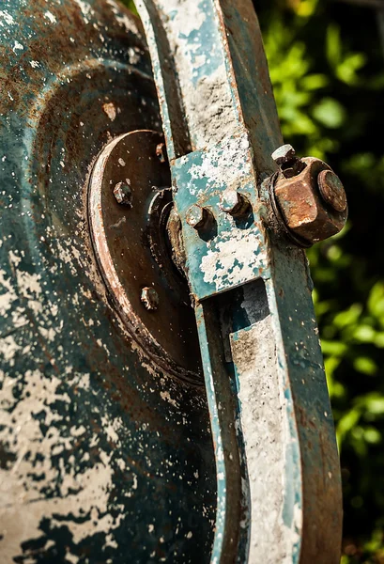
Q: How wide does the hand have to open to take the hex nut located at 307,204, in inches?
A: 1.6in.
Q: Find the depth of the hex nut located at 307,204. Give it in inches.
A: 24.2in.
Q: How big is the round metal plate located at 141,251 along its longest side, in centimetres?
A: 15.6cm.
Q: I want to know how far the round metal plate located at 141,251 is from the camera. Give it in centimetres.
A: 66.0cm.
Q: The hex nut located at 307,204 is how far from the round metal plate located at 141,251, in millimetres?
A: 115mm.
